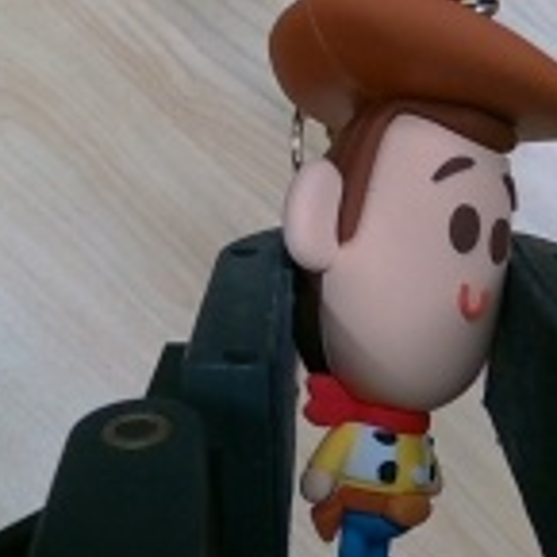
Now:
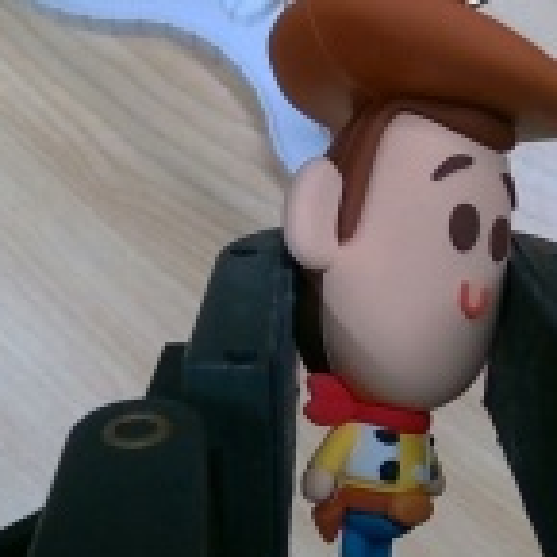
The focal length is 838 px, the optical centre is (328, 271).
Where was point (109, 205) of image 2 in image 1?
[185, 115]
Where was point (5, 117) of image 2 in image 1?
[87, 25]
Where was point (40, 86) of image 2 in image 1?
out of view
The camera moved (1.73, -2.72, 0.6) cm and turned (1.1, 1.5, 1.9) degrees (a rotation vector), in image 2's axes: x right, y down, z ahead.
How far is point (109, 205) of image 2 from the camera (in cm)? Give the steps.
Same point in image 1: (185, 115)
Lens distortion: small
Corrected for the turn = (185, 115) rotated by (-1.1, -1.5, -1.9) degrees = (158, 136)
Disparity in y = 136 − 205 = -69 px
Pixels from centre = 136 − 271 = -135 px
Depth = (focal length × move down − pixels from centre × move ahead) / disparity = (838 × (-2.72) − (-135) × 0.6) / (-69) = (-2279.36 − (-81)) / (-69) = -2198.36 / (-69) = 31.9 cm
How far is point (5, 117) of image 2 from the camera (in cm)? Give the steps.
Same point in image 1: (87, 25)
Lens distortion: small
Corrected for the turn = (87, 25) rotated by (-1.1, -1.5, -1.9) degrees = (57, 49)
Disparity in y = 49 − 117 = -68 px
Pixels from centre = 49 − 271 = -222 px
Depth = (focal length × move down − pixels from centre × move ahead) / disparity = (838 × (-2.72) − (-222) × 0.6) / (-68) = (-2279.36 − (-133.2)) / (-68) = -2146.16 / (-68) = 31.6 cm
